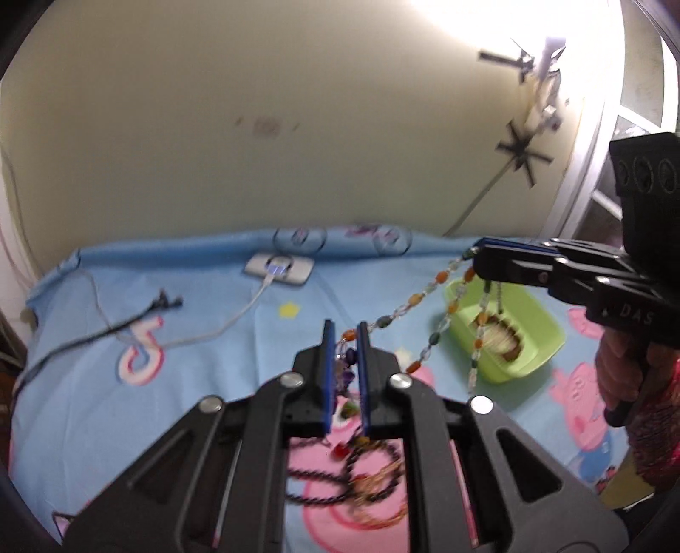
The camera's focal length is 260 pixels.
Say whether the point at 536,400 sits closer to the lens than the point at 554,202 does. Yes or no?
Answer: Yes
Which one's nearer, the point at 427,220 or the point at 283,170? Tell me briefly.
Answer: Pretty sure it's the point at 283,170.
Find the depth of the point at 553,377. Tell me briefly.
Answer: Estimated at 0.281 m.
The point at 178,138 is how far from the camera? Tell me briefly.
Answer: Close to 0.264 m.
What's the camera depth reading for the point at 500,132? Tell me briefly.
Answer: I'd estimate 0.382 m.
